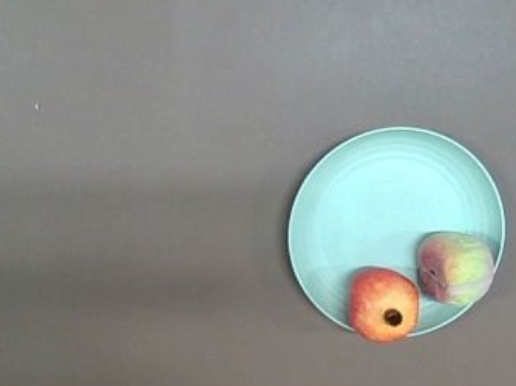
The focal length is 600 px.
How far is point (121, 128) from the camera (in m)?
0.623
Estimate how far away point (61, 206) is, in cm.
64.2
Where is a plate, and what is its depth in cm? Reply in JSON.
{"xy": [397, 184], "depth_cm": 62.7}
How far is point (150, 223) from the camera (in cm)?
64.5
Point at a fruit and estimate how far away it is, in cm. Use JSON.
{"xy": [383, 297], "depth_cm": 59.0}
